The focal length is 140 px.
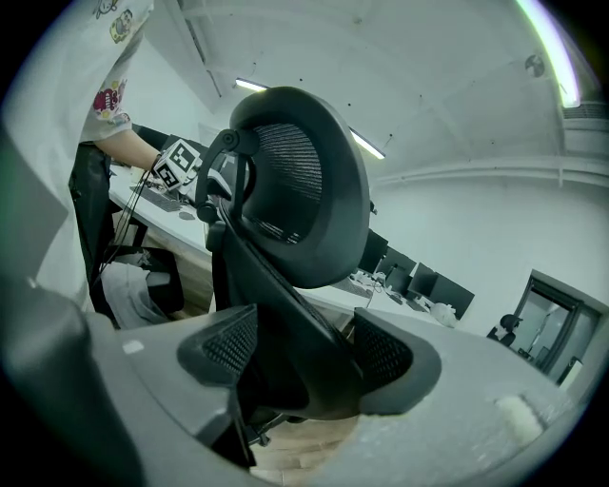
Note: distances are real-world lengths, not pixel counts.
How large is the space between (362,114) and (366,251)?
272.0 centimetres

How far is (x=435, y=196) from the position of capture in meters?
2.054

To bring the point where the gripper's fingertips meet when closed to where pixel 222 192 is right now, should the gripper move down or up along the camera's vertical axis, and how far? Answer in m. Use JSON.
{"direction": "up", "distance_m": 0.184}

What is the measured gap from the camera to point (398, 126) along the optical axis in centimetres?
190.7

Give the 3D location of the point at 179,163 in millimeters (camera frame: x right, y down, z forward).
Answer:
(-268, -162, 226)

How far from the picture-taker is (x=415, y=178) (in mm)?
2298

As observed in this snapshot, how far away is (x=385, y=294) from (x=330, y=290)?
0.731 meters

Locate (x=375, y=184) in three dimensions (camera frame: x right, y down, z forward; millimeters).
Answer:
(1906, -1514, 3572)

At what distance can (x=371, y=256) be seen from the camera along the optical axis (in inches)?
41.52

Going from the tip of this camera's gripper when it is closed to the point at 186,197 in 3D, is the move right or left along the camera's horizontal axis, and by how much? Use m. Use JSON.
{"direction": "left", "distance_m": 0.267}

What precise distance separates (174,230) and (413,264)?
2.190 metres

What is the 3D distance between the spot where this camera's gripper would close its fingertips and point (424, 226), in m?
2.955

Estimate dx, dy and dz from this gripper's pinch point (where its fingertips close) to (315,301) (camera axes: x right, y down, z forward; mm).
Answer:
(54, 249, 553)

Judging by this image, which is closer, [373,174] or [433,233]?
[433,233]

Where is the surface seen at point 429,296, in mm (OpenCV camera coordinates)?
(1516, 697, 1372)

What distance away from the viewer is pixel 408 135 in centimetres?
193.0

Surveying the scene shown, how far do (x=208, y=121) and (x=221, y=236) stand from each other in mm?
4402

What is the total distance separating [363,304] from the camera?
2.552 feet

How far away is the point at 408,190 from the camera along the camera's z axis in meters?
2.705

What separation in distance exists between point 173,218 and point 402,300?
1.925 metres

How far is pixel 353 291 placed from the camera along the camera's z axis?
35.38 inches

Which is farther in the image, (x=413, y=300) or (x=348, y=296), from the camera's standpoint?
(x=413, y=300)

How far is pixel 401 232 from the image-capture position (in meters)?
2.608

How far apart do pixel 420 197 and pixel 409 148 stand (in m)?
0.988

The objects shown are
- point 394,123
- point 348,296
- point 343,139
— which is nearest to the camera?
point 343,139

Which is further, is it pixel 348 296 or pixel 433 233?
pixel 433 233

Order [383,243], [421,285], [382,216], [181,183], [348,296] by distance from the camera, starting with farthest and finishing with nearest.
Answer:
1. [382,216]
2. [421,285]
3. [383,243]
4. [348,296]
5. [181,183]
